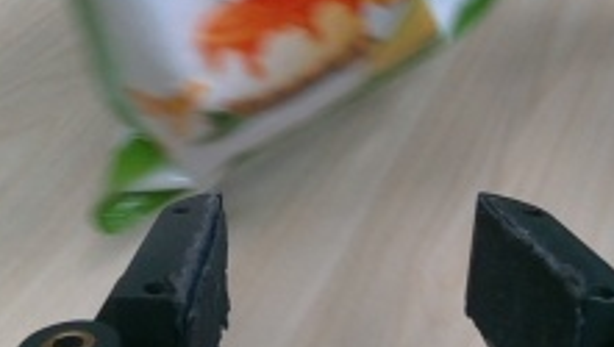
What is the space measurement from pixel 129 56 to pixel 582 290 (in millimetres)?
121

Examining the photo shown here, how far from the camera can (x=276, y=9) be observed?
0.506 ft

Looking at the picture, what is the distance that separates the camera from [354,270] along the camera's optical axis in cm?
19.7

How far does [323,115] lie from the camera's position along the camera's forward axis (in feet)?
0.805

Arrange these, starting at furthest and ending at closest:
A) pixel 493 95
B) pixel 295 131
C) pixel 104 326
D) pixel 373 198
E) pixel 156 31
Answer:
pixel 493 95
pixel 295 131
pixel 373 198
pixel 156 31
pixel 104 326

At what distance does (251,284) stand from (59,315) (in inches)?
2.33

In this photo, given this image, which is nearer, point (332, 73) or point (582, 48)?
point (332, 73)

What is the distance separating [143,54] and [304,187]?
87 mm

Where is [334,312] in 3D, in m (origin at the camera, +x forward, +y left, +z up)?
(0.187, -0.009, -0.043)

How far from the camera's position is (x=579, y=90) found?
264 millimetres

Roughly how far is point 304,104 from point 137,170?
6.0cm

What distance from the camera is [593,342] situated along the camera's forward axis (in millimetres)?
72

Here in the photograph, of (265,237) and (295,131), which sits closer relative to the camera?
(265,237)

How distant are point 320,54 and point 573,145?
13.1cm

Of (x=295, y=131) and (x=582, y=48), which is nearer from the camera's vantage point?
(x=295, y=131)

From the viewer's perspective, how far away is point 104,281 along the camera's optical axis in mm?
189

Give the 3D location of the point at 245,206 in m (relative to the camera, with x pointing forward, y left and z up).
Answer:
(0.212, 0.022, -0.012)

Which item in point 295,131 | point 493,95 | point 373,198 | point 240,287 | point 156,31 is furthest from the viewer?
point 493,95

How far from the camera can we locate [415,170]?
0.748 ft

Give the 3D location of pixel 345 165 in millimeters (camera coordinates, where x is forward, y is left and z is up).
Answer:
(227, -14, 3)

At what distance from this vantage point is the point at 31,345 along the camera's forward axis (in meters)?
0.067

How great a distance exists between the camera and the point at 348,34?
16.4cm

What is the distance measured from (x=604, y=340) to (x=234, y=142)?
0.117 m
